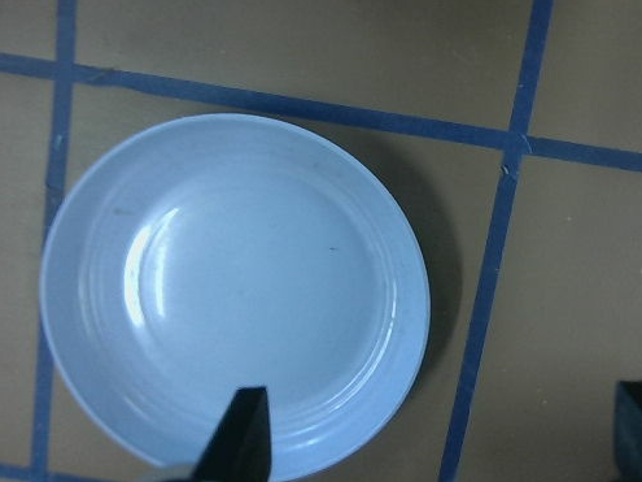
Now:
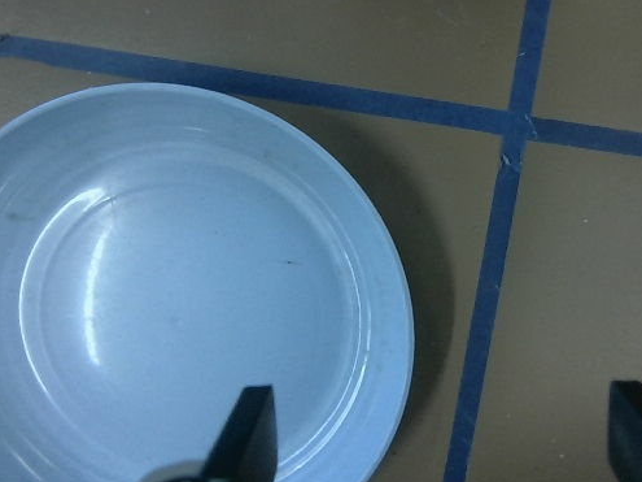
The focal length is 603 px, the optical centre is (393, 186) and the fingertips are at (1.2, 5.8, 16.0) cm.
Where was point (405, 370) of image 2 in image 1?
[422, 333]
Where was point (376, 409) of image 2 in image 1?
[399, 363]
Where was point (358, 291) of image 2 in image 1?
[386, 272]
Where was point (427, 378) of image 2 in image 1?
[440, 339]
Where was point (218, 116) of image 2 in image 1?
[279, 137]
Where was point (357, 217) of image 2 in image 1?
[386, 215]
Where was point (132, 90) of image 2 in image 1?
[216, 120]
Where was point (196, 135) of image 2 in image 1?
[261, 151]
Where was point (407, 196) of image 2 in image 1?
[426, 198]
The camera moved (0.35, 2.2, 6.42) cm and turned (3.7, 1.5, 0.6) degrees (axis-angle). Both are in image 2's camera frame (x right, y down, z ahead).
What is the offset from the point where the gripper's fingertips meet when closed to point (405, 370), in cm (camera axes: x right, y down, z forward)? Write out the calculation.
In image 1: (422, 333)
Lens distortion: small
With the camera's turn undone = (422, 333) rotated by (-3.7, -1.5, -0.6) degrees = (408, 375)
Parallax in y = 375 - 370 = 5 px, too small to triangulate
Estimated depth ≈ 23.5 cm
Right of the camera = (x - centre x) * depth / focal length = (405 - 393) * 23.5 / 603 = 0.5 cm
Down from the camera = (y - centre y) * depth / focal length = (370 - 186) * 23.5 / 603 = 7.2 cm
Offset = (right, down, depth) - fingertips = (0.5, 7.2, 23.5) - (1.2, 5.8, 16.0) = (-0.7, 1.4, 7.5) cm
Would the fingertips close on that exact spot? no
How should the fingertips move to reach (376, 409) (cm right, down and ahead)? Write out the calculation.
In image 1: (399, 363)
Lens distortion: small
With the camera's turn undone = (399, 363) rotated by (-3.7, -1.5, -0.6) degrees = (385, 406)
Parallax in x = 385 - 376 = 9 px, too small to triangulate
Estimated depth ≈ 24.4 cm
Right of the camera = (x - centre x) * depth / focal length = (376 - 393) * 24.4 / 603 = -0.7 cm
Down from the camera = (y - centre y) * depth / focal length = (409 - 186) * 24.4 / 603 = 9.0 cm
Offset = (right, down, depth) - fingertips = (-0.7, 9.0, 24.4) - (1.2, 5.8, 16.0) = (-1.9, 3.2, 8.4) cm
Would the fingertips close on that exact spot? no
